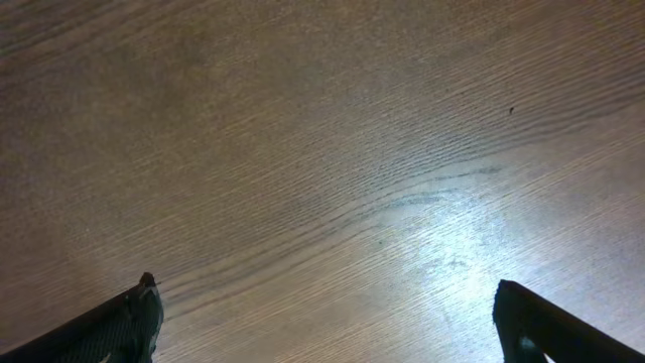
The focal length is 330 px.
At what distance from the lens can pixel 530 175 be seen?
0.793 ft

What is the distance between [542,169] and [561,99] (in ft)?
0.17

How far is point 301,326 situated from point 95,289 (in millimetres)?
139

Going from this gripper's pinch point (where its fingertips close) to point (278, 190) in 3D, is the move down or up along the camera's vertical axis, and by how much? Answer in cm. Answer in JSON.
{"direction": "up", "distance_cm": 2.9}

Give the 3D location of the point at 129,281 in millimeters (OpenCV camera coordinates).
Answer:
(-122, 65, 209)

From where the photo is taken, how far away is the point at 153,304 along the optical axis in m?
0.09

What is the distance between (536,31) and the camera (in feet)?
0.70

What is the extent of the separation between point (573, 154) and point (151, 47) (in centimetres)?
29.6

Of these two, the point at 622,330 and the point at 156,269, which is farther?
the point at 622,330

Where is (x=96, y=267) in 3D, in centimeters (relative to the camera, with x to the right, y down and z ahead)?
(-14.0, 5.5, 20.3)

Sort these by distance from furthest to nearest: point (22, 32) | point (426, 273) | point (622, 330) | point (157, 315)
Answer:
point (622, 330)
point (426, 273)
point (22, 32)
point (157, 315)

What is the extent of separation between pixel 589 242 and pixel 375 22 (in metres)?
0.25

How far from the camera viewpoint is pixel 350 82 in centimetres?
20.2

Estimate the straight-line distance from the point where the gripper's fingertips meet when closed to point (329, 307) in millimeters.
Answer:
156

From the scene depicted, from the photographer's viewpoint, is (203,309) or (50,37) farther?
(203,309)

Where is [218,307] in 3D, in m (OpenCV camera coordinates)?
(-0.070, 0.087, 0.224)

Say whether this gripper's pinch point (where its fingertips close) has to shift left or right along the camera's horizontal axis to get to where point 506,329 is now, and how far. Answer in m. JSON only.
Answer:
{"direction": "right", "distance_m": 0.051}

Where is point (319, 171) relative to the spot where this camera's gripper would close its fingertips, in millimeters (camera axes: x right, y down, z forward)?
(0, -40, 118)

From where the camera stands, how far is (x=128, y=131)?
18.7cm

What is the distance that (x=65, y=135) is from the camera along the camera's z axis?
0.18 m

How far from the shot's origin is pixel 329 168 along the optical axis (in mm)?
213

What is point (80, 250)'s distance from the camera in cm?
19.9

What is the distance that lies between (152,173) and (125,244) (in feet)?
0.16

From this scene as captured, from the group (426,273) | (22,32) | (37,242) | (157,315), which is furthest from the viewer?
(426,273)

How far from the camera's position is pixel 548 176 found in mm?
245

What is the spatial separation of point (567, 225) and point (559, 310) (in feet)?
0.78

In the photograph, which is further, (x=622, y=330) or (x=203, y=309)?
(x=622, y=330)
